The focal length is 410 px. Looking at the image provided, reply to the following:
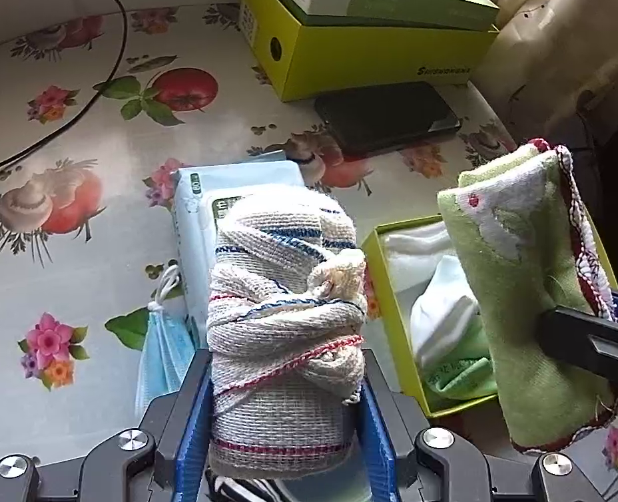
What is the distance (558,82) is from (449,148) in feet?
0.821

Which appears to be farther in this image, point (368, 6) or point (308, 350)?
point (368, 6)

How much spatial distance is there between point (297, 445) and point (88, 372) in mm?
228

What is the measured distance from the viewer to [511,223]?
4.90 inches

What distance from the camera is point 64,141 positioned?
32.6 cm

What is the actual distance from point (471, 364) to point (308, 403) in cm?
22.9

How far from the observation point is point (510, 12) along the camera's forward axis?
0.448 metres

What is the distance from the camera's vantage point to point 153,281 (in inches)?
11.58

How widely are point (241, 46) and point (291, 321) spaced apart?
426 mm

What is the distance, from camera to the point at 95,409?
0.804ft

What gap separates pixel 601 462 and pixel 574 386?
0.335 meters

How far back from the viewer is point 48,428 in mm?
229

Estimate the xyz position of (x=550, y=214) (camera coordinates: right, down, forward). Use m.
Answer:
(0.085, -0.013, 0.126)

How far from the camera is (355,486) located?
0.212 meters

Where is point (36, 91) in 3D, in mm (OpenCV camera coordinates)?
(-288, -174, 343)

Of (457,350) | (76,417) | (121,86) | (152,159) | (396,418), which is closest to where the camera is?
(396,418)

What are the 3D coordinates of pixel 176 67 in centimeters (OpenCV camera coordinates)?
(-14.0, -19.9, 39.4)

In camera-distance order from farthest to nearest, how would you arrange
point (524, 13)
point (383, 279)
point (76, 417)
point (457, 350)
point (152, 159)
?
point (524, 13) → point (152, 159) → point (383, 279) → point (457, 350) → point (76, 417)

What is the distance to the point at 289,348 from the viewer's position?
96mm

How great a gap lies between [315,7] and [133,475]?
346 millimetres

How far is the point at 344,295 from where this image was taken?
104 mm

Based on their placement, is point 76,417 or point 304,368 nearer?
point 304,368

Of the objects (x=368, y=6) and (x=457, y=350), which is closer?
(x=457, y=350)
